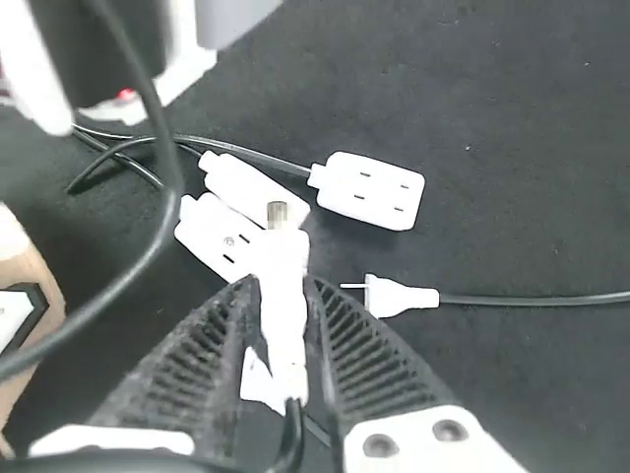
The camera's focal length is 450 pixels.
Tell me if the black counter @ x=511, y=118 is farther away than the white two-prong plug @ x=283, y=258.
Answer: yes
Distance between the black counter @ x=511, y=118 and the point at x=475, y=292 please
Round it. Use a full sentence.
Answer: Measured in 3D, the distance from the black counter @ x=511, y=118 to the point at x=475, y=292 is 10 centimetres.
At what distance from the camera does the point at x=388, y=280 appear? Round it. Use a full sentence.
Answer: Judging by eye, the point at x=388, y=280 is 24 centimetres from the camera.
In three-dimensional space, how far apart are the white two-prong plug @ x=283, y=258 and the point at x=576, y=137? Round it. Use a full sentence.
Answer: From the white two-prong plug @ x=283, y=258 to the point at x=576, y=137 it is 22 centimetres.
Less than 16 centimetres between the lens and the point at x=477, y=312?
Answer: no
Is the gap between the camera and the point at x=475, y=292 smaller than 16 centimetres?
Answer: no
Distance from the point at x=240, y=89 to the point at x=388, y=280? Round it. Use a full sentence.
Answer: Taking depth into account, the point at x=388, y=280 and the point at x=240, y=89 are 13 centimetres apart.
